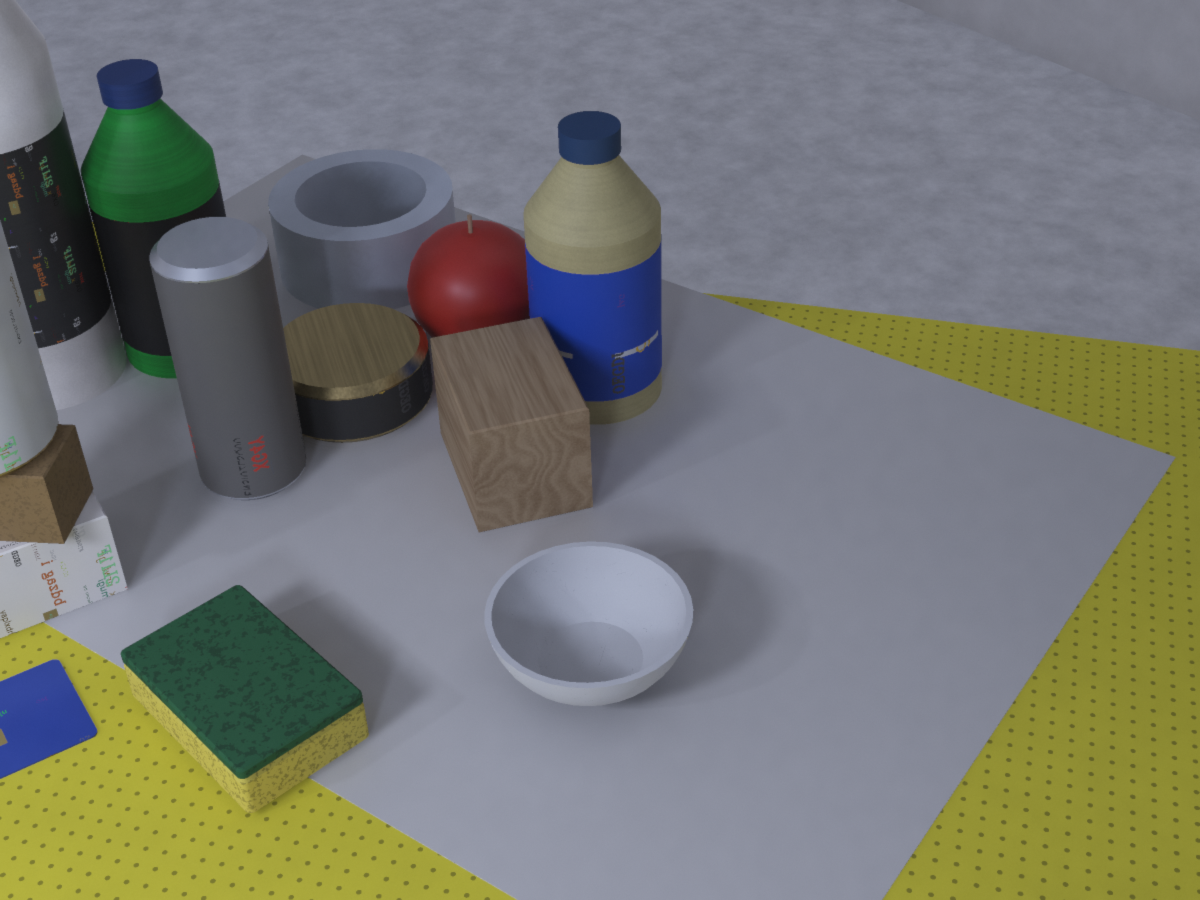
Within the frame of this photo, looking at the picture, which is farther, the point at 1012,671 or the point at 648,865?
the point at 1012,671

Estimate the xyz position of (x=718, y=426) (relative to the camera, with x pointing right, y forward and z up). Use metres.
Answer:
(0.061, 0.837, 0.012)

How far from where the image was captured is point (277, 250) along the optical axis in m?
0.940

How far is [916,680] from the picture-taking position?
0.695 m

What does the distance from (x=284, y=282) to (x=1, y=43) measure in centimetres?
23.5

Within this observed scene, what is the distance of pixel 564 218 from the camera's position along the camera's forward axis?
776 mm

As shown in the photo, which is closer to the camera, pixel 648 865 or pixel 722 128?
pixel 648 865

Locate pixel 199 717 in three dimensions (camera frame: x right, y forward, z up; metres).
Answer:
(-0.161, 0.652, -0.107)

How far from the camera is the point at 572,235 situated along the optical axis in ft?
2.544

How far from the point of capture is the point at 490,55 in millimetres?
3330

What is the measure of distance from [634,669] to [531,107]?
8.405 ft

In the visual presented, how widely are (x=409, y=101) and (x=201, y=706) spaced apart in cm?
264.7

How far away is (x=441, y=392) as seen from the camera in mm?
801

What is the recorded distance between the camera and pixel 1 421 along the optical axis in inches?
26.30

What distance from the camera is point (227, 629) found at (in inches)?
27.21

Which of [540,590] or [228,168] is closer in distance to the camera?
[540,590]

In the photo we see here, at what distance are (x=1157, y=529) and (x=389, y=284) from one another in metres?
0.432
